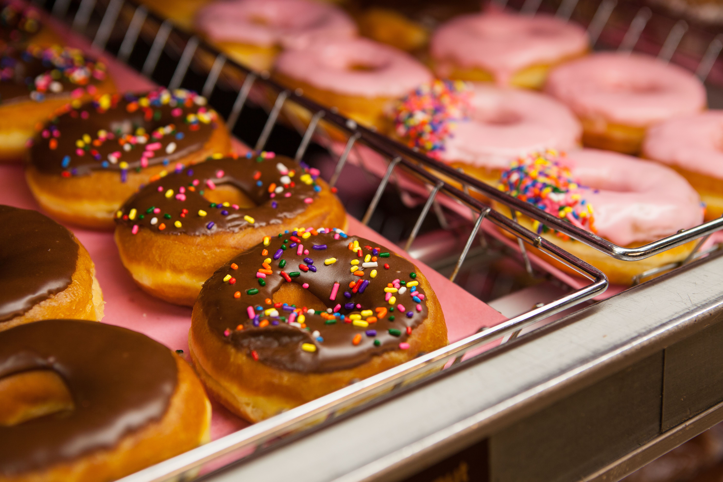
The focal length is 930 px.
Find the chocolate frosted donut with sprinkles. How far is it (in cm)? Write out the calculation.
Location: (308, 319)
Endpoints: (191, 351), (429, 288)
Size in the image = √((429 − 191)² + (351 − 288)²) = 246 px
Physical size ≈ 8.6 cm
Depth = focal length × physical size ÷ size in the image = 930 × 8.6 ÷ 246 = 32.5 cm
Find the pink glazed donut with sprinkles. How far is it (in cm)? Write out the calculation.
Location: (606, 204)
Endpoints: (502, 175), (700, 222)
Size in the image = √((700 − 502)² + (222 − 175)²) = 204 px
Physical size ≈ 9.0 cm
Depth = focal length × physical size ÷ size in the image = 930 × 9.0 ÷ 204 = 41.0 cm
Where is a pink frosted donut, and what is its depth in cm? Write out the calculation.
Location: (484, 126)
Endpoints: (395, 118), (581, 130)
Size in the image = √((581 − 395)² + (130 − 118)²) = 186 px
Physical size ≈ 9.6 cm
Depth = focal length × physical size ÷ size in the image = 930 × 9.6 ÷ 186 = 48.0 cm
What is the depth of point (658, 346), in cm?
30.2
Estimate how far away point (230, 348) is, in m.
0.314
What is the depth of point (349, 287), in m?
0.343
